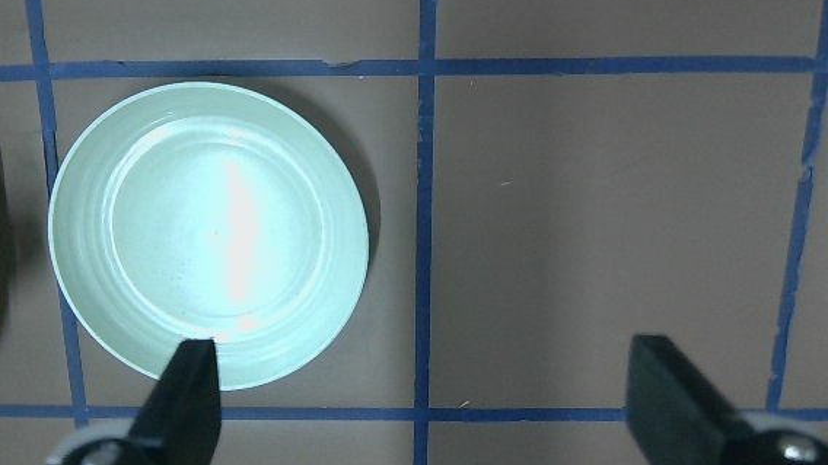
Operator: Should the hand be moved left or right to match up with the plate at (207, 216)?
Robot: left
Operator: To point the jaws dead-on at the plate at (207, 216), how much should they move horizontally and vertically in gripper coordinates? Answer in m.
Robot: left by 0.123, then down by 0.037
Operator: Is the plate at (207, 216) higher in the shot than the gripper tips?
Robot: yes
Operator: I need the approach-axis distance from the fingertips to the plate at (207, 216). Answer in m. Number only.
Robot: 0.271
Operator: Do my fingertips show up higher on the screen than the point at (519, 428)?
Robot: yes
